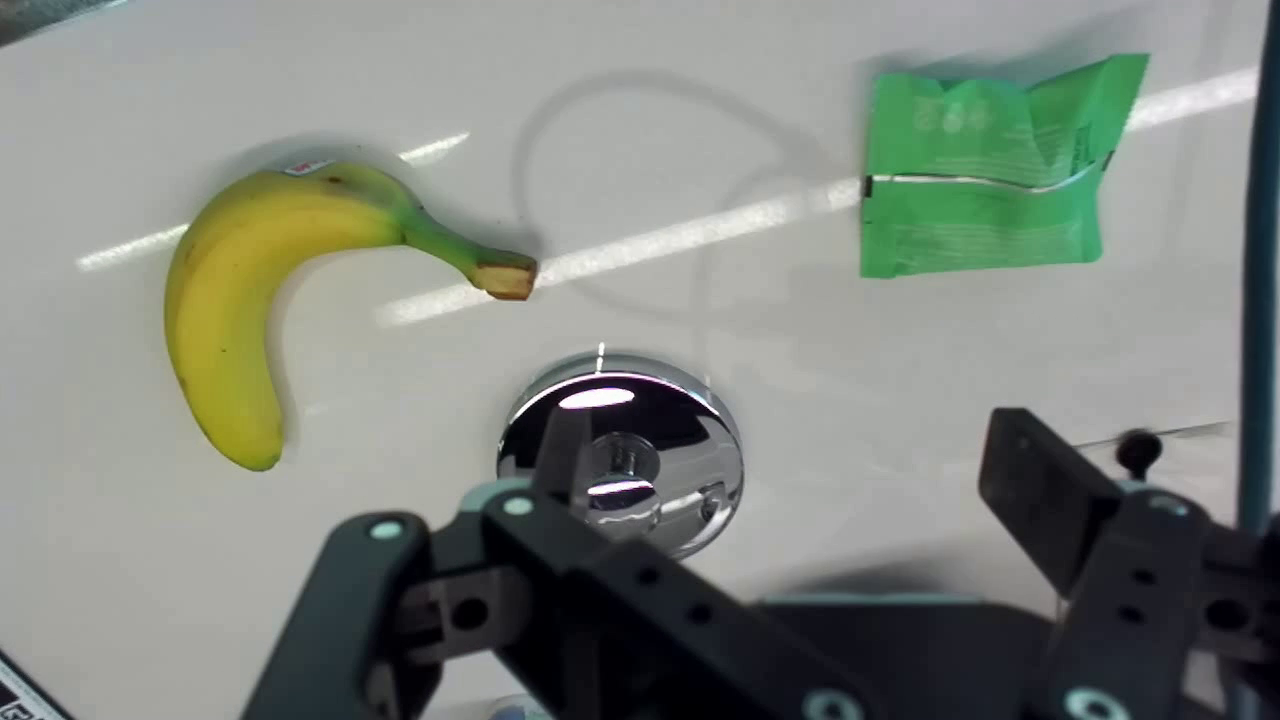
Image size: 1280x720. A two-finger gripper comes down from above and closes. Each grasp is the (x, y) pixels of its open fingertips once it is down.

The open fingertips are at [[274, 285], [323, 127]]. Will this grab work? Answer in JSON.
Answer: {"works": false, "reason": "finger_hits_object"}

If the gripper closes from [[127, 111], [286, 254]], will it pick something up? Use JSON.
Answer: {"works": false, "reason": "finger_hits_object"}

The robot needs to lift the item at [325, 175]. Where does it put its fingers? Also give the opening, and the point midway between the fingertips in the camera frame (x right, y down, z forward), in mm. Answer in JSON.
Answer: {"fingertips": [[208, 168], [319, 286]], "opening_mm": 65, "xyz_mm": [-169, -59, 326]}

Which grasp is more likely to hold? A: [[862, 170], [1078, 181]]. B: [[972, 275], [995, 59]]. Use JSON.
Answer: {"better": "B", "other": "finger_hits_object"}

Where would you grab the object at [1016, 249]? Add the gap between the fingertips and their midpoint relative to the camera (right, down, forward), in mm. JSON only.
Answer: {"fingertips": [[1005, 271], [1011, 58]], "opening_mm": 90, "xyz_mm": [151, -79, 305]}

